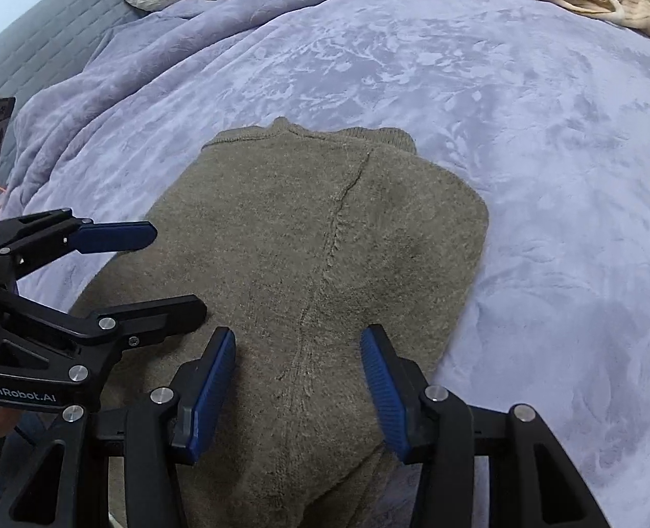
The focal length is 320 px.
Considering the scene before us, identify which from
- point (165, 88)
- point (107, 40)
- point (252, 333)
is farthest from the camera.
point (107, 40)

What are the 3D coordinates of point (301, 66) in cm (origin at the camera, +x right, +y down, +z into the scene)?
(-2.4, -23.4, 31.8)

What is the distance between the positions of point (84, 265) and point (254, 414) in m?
0.260

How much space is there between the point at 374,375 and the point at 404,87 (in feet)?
0.839

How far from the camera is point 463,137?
200 millimetres

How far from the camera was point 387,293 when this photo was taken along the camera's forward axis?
4.70 inches

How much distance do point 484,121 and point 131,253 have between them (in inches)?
10.57

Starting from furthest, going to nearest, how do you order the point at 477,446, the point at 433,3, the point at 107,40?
1. the point at 107,40
2. the point at 433,3
3. the point at 477,446

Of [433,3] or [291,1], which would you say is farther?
[291,1]

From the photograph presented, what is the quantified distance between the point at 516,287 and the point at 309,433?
0.116m

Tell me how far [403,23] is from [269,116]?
231 millimetres

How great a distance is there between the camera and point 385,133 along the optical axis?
0.196 meters

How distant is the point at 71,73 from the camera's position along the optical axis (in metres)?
0.673

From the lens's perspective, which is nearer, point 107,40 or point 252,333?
point 252,333

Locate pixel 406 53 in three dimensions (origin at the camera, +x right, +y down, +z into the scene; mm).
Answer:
(94, -225, 277)

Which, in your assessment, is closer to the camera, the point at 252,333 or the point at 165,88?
the point at 252,333

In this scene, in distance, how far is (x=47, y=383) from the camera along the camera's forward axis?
6.4 cm

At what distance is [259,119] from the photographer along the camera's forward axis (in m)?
0.282

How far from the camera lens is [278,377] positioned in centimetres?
11.2

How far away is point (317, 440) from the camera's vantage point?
0.096 meters

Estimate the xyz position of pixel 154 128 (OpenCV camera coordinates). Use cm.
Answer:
(-22.6, -18.3, 34.7)

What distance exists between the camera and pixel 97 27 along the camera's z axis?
685mm

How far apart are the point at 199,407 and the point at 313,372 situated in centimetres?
4.8
